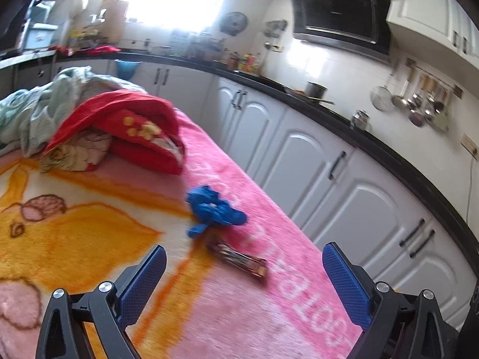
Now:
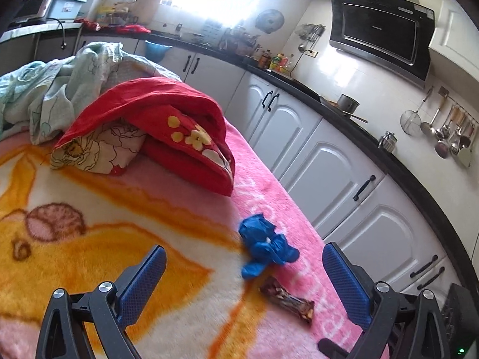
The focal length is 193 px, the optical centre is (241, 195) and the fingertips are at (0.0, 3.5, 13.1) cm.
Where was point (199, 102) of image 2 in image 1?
[150, 104]
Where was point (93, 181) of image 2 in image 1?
[72, 176]
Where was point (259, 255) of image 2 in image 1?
[204, 218]
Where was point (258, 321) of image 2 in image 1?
[204, 276]
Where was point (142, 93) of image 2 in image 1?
[105, 103]
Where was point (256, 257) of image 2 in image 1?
[202, 220]
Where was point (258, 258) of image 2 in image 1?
[204, 221]
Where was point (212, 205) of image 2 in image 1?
[167, 185]
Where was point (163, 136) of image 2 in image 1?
[122, 134]
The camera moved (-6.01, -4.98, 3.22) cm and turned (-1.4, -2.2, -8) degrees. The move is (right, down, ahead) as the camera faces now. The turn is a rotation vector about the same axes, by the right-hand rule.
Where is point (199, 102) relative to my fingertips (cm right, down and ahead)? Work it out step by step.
In image 1: (150, 104)
Lens distortion: too large to triangulate
Estimated depth: about 23.1 cm
Right of the camera: about -5.7 cm
Down from the camera: about -12.3 cm
Offset = (right, down, depth) - fingertips = (-5.7, -12.3, 23.1) - (0.0, 3.5, 13.1) = (-5.7, -15.8, 10.0) cm
Between the fingers? no
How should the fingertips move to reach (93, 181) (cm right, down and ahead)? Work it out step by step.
In image 1: (72, 176)
Lens distortion: too large to triangulate
Estimated depth: about 18.0 cm
Right of the camera: about -17.9 cm
Down from the camera: about -1.7 cm
Offset = (right, down, depth) - fingertips = (-17.9, -1.7, 18.0) - (0.0, 3.5, 13.1) = (-17.9, -5.2, 4.9) cm
Between the fingers? no
